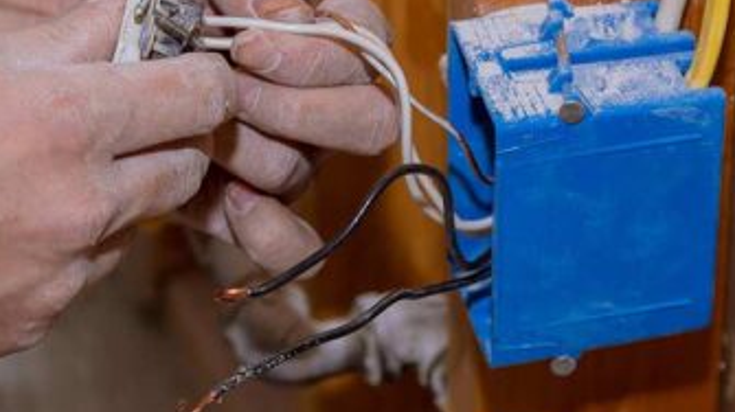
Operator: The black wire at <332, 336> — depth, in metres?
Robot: The black wire at <332, 336> sits about 0.720 m away.
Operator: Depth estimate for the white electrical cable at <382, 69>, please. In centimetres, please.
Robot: Approximately 73.3 cm.
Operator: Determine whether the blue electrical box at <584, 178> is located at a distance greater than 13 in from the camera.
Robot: Yes.
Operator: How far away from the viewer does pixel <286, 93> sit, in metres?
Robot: 0.748 m or so.
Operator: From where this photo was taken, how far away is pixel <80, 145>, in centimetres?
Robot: 69.3 cm from the camera.
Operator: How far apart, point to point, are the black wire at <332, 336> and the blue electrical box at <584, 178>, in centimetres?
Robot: Just about 9.4 cm.
